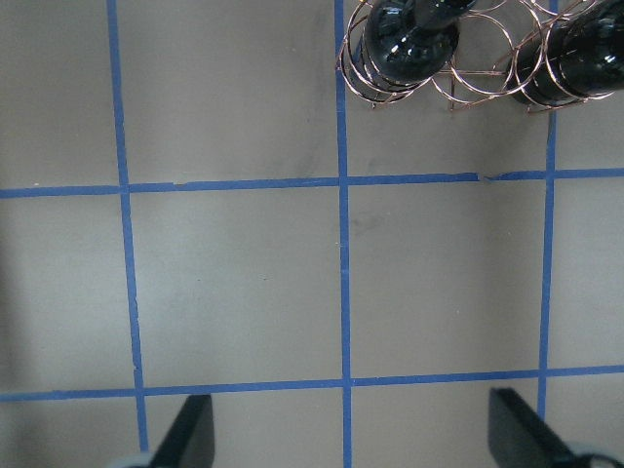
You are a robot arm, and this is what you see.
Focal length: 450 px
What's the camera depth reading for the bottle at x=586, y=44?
14.0 inches

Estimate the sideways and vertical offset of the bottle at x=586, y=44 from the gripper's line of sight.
8.0 inches to the right, 7.5 inches up

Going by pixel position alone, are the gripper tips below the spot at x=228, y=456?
no

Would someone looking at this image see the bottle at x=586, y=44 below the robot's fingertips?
no

